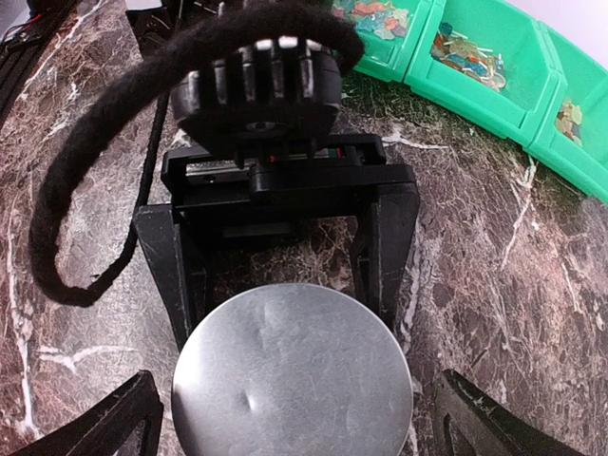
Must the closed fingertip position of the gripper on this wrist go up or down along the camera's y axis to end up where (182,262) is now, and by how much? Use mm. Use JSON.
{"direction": "up", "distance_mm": 38}

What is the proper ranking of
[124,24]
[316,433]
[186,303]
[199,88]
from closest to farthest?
[199,88] < [316,433] < [186,303] < [124,24]

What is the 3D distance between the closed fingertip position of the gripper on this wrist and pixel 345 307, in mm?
34

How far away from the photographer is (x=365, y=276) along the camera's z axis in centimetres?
16.0

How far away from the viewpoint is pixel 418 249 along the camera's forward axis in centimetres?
20.2

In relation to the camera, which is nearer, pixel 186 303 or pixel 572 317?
pixel 186 303

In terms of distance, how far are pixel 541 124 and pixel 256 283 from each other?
254mm

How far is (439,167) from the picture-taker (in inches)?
9.14

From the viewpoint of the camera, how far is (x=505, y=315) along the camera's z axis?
18.6 centimetres

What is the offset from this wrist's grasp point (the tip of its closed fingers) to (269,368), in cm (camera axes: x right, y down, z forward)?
(-0.9, -0.7, 0.4)

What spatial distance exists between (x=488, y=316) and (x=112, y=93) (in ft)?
0.74

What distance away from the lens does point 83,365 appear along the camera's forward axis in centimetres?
15.3

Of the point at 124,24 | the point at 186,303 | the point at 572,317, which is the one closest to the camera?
the point at 186,303

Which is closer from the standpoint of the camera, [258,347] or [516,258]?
[258,347]

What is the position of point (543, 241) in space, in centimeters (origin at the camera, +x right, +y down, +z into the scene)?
(20.4, 1.1, 21.4)

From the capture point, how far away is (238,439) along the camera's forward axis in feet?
0.28

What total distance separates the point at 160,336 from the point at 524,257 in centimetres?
25.7

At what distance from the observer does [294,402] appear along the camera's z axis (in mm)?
92

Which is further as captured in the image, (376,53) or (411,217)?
(376,53)

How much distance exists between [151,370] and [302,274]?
10.4 cm

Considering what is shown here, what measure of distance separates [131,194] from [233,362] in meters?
0.15

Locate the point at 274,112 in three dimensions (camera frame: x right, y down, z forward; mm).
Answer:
(-4, -24, 64)

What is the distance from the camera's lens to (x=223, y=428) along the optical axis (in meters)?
0.09

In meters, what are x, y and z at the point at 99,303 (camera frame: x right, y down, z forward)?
(-0.118, 0.045, 0.170)

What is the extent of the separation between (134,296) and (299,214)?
110 millimetres

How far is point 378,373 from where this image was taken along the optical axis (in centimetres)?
9.8

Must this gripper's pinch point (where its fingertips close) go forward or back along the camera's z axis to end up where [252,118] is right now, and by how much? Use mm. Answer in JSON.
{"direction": "back", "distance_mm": 28}
